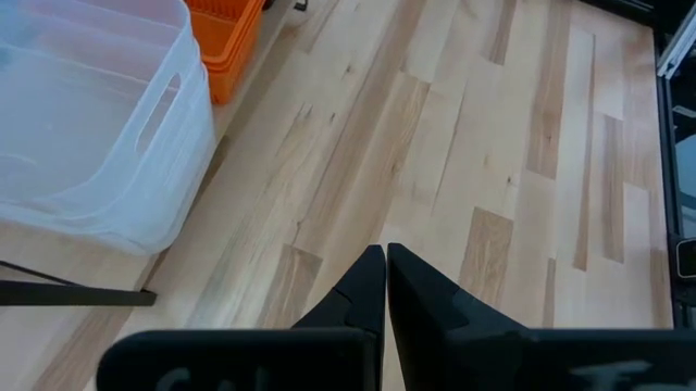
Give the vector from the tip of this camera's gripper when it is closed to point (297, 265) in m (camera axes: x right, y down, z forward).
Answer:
(-0.060, 0.042, 0.219)

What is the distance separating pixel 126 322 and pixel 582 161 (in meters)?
0.519

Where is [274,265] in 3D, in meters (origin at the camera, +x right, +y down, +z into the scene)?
(-0.071, 0.061, 0.325)

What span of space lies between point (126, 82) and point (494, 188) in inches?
15.01

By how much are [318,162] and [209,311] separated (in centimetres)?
17.8

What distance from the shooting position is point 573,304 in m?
0.356

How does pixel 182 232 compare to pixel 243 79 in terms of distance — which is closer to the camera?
pixel 182 232

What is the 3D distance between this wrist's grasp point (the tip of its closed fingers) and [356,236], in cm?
24.1

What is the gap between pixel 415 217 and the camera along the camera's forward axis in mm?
368

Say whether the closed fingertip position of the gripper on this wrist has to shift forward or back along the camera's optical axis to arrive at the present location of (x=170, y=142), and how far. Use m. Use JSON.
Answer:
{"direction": "forward", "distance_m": 0.128}

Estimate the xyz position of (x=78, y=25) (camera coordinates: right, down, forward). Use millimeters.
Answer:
(-197, -126, 252)

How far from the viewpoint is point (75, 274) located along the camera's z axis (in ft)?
0.951

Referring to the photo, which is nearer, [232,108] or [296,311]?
[296,311]

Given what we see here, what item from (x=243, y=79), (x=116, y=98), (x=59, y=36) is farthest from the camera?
(x=243, y=79)

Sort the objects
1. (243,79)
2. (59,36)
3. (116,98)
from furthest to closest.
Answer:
(243,79), (116,98), (59,36)

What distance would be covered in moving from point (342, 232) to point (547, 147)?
28.7 cm

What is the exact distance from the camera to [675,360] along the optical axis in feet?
0.117

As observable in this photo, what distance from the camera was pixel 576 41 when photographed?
53.6 centimetres

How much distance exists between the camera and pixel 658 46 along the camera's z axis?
0.564m

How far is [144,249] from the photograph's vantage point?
26.3 cm

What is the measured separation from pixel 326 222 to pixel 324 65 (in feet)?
0.674

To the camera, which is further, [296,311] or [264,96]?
[264,96]

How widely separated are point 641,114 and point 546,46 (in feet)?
0.535

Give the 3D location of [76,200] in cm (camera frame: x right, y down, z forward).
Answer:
(-14.6, 0.0, 18.6)

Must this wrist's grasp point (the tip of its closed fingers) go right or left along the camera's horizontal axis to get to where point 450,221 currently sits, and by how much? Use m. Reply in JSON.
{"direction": "right", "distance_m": 0.095}

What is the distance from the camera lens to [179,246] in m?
0.318

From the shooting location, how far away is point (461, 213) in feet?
1.245
